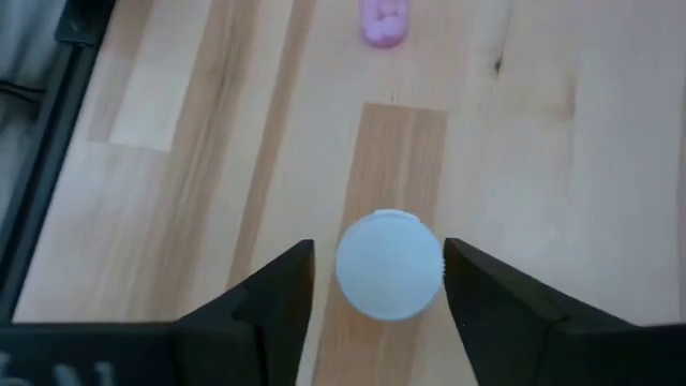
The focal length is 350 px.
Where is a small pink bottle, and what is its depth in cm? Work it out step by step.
Location: (377, 16)
Edge pixels: (361, 24), (407, 24)
Apparent size = 407 - 361 = 46 px
Physical size ~ 2.1 cm
Depth = focal length * physical size / apparent size = 350 * 2.1 / 46 = 16.0 cm
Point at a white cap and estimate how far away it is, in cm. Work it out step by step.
Location: (389, 255)
Edge pixels: (350, 227), (428, 304)
Apparent size = sqrt((428 - 350)**2 + (304 - 227)**2) = 110 px
Physical size ~ 2.5 cm
Depth = focal length * physical size / apparent size = 350 * 2.5 / 110 = 8.0 cm
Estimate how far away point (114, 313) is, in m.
0.153
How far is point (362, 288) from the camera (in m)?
0.081
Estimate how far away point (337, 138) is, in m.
0.155
